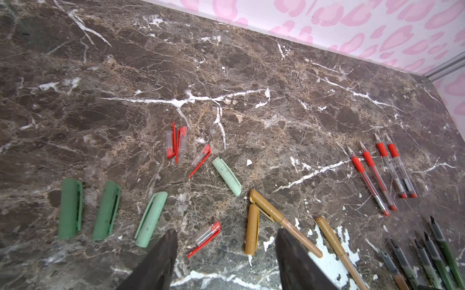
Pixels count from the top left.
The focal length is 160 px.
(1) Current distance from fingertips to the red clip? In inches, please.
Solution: 5.0
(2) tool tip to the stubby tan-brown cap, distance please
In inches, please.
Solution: 5.5
